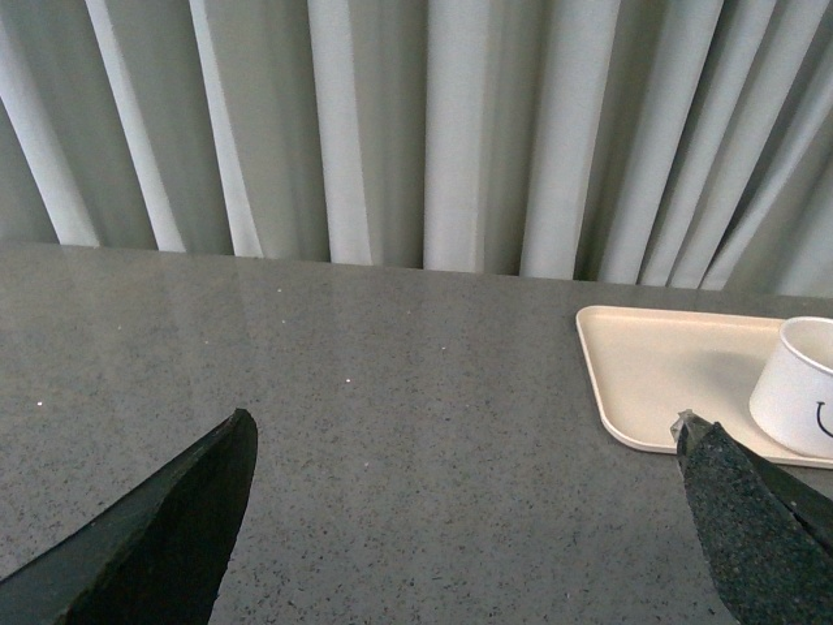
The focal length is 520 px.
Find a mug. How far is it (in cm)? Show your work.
Location: (790, 402)
Edge pixels: (791, 319), (791, 448)
Apparent span = 448 - 319 = 129 px
Physical span: about 10.7 cm
Distance = focal length * physical span / apparent span = 520 * 10.7 / 129 = 43.1 cm
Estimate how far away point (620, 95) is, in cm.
56.5
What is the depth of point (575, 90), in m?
0.54
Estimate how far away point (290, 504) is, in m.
0.37
